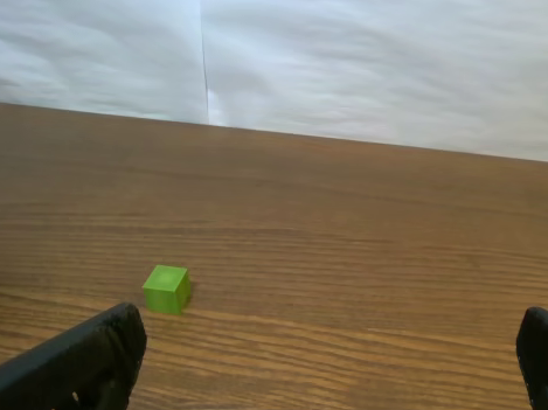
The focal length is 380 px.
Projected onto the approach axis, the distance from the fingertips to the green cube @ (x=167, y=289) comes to 5 inches.
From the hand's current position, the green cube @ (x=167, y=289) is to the left.
